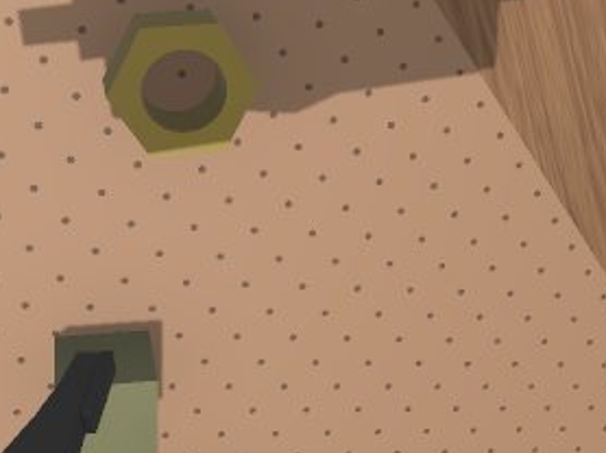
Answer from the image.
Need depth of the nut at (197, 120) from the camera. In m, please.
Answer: 0.28 m.
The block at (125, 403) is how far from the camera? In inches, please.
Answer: 12 in.
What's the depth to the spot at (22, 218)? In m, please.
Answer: 0.29 m.
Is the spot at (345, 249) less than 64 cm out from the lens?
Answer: Yep.
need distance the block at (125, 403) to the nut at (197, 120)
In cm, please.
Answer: 9 cm.
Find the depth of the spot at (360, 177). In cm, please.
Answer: 32 cm.
